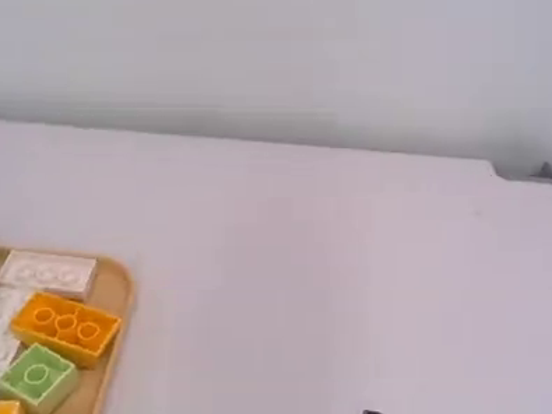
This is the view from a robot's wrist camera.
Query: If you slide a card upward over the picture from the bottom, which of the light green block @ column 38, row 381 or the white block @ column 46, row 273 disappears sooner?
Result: the light green block
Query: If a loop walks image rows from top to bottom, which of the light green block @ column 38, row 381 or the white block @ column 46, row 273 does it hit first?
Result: the white block
